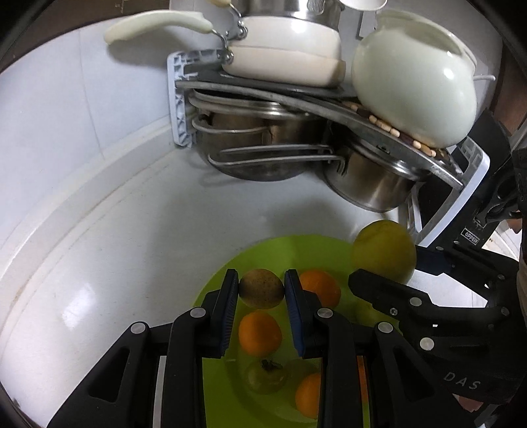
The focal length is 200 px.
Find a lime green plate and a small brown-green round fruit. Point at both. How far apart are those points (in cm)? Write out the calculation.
Lime green plate: at (252, 259), depth ≈ 17.8 cm
Small brown-green round fruit: at (262, 287), depth ≈ 11.2 cm
Offset across the image ≈ 1.0 cm
Depth offset = 17.8 - 11.2 = 6.6 cm
Distance = √(offset across the image² + depth offset²) = √(1.0² + 6.6²) = 6.7 cm
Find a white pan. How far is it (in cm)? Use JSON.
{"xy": [280, 56], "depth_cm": 16.1}
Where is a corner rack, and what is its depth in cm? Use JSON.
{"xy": [177, 104], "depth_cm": 24.4}
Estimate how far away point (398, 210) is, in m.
0.278
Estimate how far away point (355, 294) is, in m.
0.113
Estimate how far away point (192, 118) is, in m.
0.274
